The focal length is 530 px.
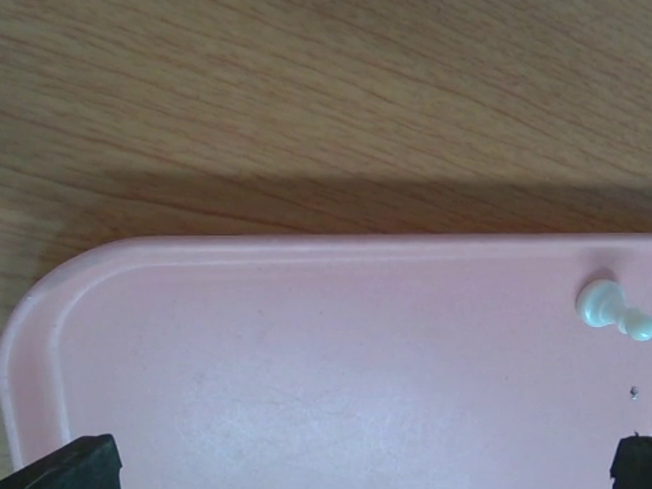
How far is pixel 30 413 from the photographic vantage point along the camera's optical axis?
0.429 ft

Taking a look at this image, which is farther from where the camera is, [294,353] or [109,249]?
[294,353]

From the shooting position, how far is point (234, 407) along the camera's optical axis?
150mm

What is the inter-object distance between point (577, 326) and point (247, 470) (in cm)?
11.6

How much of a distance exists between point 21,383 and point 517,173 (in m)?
0.139

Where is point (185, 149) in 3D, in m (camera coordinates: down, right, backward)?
(-0.022, -0.033, -0.129)

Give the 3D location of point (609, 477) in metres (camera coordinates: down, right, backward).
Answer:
(0.093, 0.113, -0.198)

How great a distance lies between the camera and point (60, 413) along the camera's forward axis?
138mm

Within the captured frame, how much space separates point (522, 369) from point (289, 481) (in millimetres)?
83

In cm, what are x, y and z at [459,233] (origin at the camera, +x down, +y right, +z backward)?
(-0.3, 3.8, -15.1)

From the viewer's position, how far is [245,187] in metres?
0.134

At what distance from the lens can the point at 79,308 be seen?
5.20 inches

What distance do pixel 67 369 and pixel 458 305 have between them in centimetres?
10.7

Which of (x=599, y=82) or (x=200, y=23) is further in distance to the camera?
(x=599, y=82)

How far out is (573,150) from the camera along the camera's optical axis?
0.151 metres

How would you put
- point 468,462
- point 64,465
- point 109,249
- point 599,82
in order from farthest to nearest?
point 468,462 → point 599,82 → point 109,249 → point 64,465

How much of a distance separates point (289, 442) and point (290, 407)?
1.2 centimetres

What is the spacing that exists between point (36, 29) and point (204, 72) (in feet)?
0.111

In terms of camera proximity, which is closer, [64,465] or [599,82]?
[64,465]

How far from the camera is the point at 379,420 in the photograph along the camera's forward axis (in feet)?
0.536

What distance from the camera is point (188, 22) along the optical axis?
12.1 centimetres

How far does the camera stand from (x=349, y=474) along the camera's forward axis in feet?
0.549

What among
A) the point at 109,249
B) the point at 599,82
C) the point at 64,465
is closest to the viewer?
the point at 64,465
